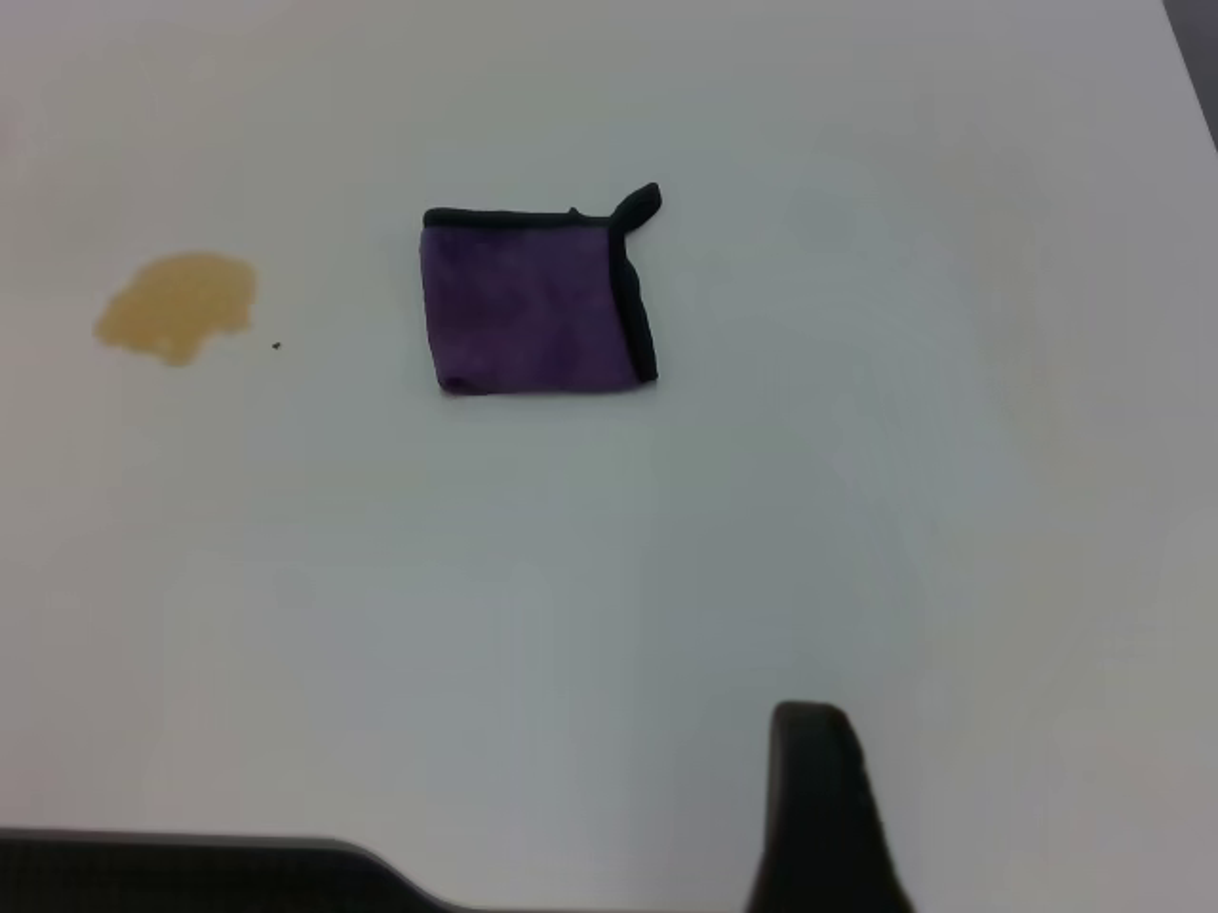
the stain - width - 7.9 centimeters
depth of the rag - 59.6 centimeters
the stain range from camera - 60.5 centimeters
